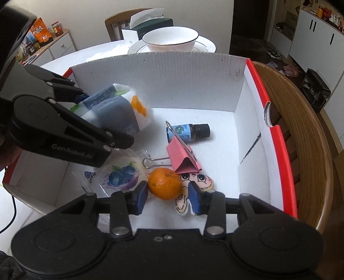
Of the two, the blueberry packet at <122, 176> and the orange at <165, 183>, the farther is the blueberry packet.
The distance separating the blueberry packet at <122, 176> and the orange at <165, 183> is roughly 6 centimetres.
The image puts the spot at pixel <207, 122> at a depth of 25 centimetres.
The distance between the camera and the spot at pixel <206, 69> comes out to 20 centimetres.
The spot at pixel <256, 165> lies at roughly 15 centimetres from the camera.
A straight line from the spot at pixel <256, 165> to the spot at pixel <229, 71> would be 13 centimetres long.
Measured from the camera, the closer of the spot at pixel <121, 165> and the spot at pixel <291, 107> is the spot at pixel <121, 165>.
